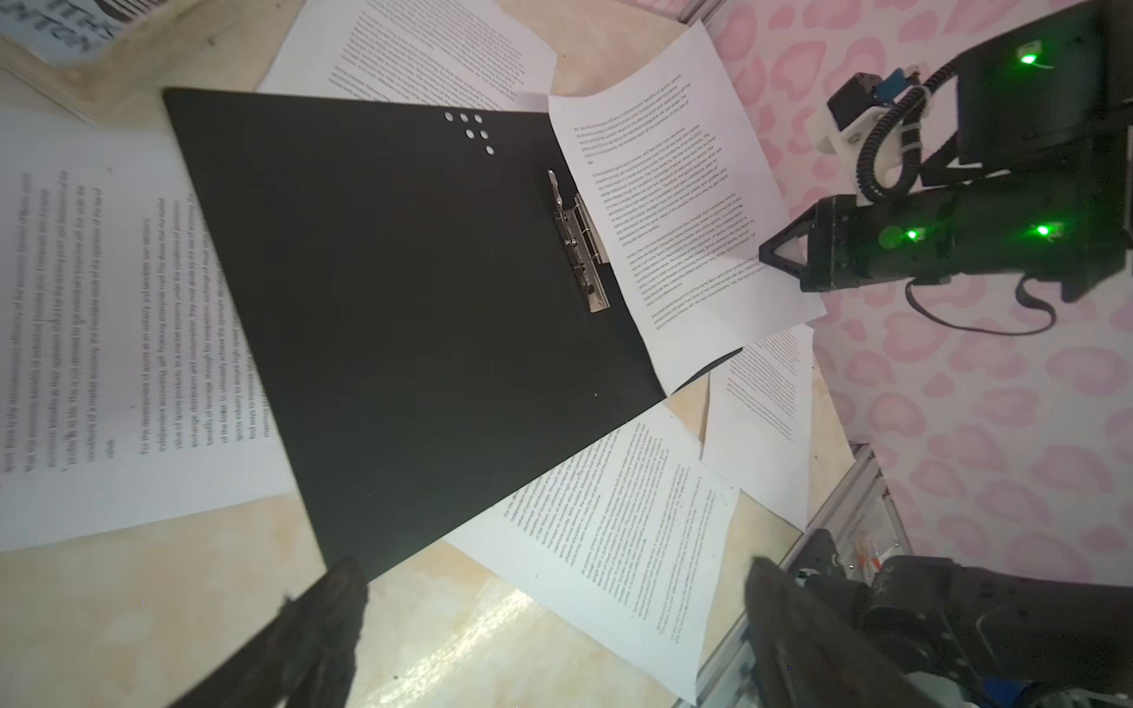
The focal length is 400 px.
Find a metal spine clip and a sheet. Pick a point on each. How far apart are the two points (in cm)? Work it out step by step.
Metal spine clip: pixel (572, 219), depth ≈ 39.8 cm
Sheet: pixel (667, 160), depth ≈ 42.3 cm
Gap across the image ≈ 12.2 cm
Depth gap = 42.3 - 39.8 = 2.5 cm
Straight-line distance = sqrt(gap across the image^2 + depth gap^2) = sqrt(12.2^2 + 2.5^2) = 12.5 cm
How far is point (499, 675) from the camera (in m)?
0.271
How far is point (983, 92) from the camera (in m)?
0.218
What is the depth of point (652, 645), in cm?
34.1
